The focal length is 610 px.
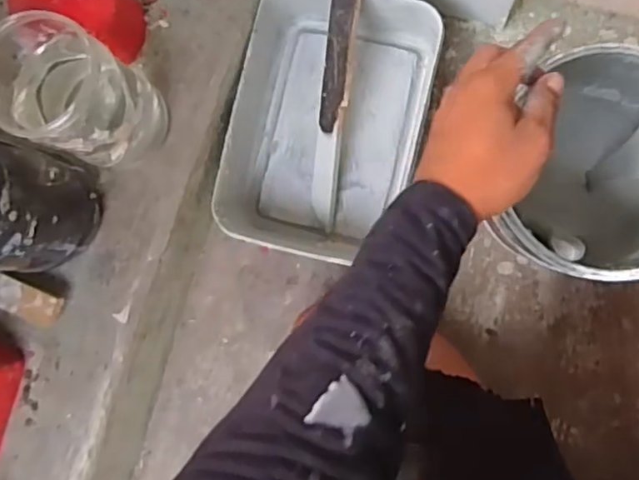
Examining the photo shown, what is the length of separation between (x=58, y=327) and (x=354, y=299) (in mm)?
387

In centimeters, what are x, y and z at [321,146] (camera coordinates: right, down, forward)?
(0.3, -10.1, 65.2)

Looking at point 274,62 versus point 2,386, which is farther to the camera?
point 274,62

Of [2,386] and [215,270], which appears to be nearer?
[2,386]

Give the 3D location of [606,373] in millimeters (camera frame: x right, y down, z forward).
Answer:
(304, 140, 646)

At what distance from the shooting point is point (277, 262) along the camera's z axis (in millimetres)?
700

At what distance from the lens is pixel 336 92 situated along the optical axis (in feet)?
2.051

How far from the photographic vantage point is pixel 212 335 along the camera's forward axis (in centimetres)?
71.6

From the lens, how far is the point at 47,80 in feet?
1.787

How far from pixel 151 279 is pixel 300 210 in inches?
7.06

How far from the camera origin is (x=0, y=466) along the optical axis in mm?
613

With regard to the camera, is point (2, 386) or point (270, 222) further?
point (270, 222)

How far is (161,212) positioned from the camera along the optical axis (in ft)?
2.007

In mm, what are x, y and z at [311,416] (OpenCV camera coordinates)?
(-4, 89, 316)

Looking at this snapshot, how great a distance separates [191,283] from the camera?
72.1 cm

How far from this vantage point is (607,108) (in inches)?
24.19

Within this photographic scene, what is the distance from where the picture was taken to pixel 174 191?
1.991 ft

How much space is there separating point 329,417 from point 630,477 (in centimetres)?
47.4

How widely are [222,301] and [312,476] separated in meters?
0.427

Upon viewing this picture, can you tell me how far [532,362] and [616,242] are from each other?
0.507 feet

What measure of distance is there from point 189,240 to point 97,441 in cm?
21.4

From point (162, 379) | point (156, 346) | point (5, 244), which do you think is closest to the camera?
point (5, 244)

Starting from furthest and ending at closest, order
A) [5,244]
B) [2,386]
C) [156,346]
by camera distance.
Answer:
[156,346] → [2,386] → [5,244]
